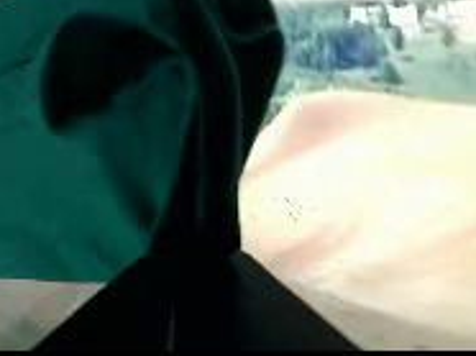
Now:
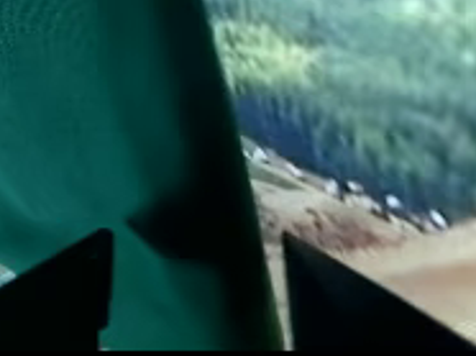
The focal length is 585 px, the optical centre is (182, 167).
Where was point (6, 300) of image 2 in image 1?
on the gripper
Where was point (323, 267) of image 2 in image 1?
on the gripper
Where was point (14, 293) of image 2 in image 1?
on the gripper
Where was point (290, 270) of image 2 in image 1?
on the gripper
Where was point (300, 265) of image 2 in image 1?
on the gripper
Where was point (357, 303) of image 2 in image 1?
on the gripper
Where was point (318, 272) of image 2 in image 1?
on the gripper
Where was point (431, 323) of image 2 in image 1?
on the gripper
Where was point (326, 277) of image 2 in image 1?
on the gripper
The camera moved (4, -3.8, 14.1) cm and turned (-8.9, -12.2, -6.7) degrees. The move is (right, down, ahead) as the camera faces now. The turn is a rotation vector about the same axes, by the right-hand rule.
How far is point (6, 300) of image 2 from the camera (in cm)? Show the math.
Same point in image 1: it moves with the camera, so can't triangulate
Estimated depth ≈ 11.7 cm
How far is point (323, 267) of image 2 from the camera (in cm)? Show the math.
Same point in image 1: it moves with the camera, so can't triangulate
Estimated depth ≈ 13.7 cm
